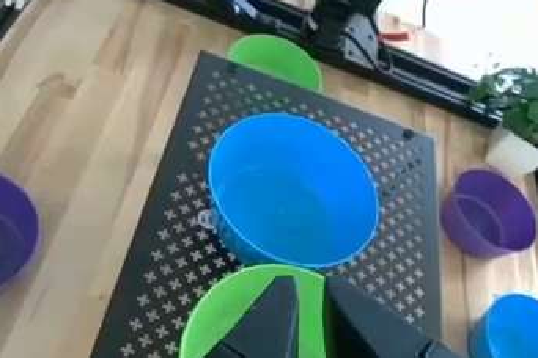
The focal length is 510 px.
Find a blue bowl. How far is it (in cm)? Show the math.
Position in the image: (291, 179)
Opposite edges: (211, 191), (375, 191)
Size in pixels = 375 − 211 = 164 px
True size ≈ 11.2 cm
Depth = focal length × true size ÷ size in pixels = 510 × 11.2 ÷ 164 = 34.8 cm
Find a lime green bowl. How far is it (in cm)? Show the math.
Position in the image: (269, 54)
Opposite edges: (236, 42), (320, 73)
Size in pixels = √((320 − 236)² + (73 − 42)²) = 90 px
True size ≈ 11.2 cm
Depth = focal length × true size ÷ size in pixels = 510 × 11.2 ÷ 90 = 63.5 cm
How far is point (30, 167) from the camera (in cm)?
49.5
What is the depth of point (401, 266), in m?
0.391
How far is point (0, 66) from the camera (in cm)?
54.2
